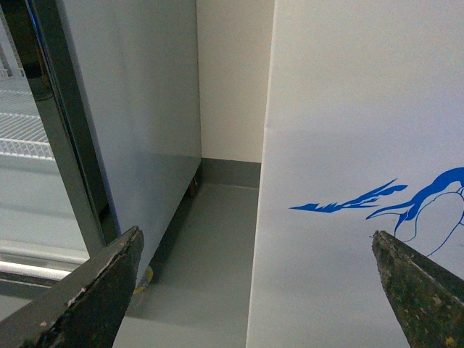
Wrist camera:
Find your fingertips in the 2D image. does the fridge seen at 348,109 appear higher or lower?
higher
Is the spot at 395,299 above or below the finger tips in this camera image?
below
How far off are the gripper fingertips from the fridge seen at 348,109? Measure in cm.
16.3 cm
